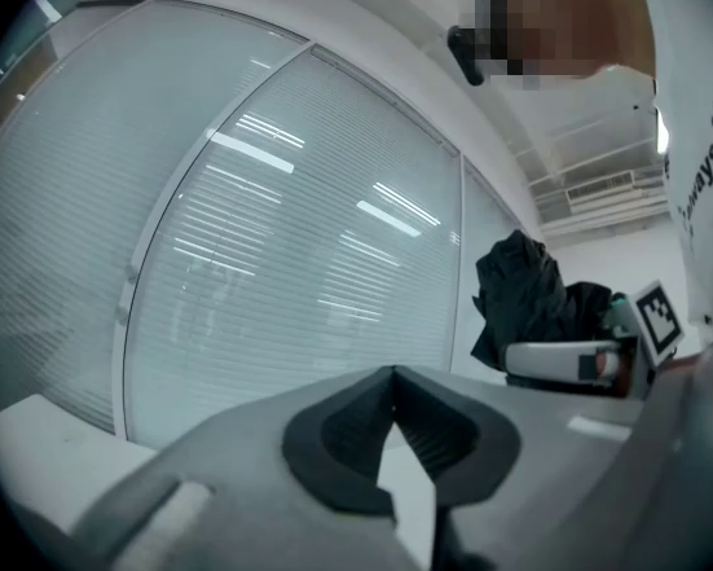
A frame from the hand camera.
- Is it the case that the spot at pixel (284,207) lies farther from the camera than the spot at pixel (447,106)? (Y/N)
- N
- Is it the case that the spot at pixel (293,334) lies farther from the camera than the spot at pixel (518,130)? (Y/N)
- N
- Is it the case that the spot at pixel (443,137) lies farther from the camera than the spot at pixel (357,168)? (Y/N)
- Y
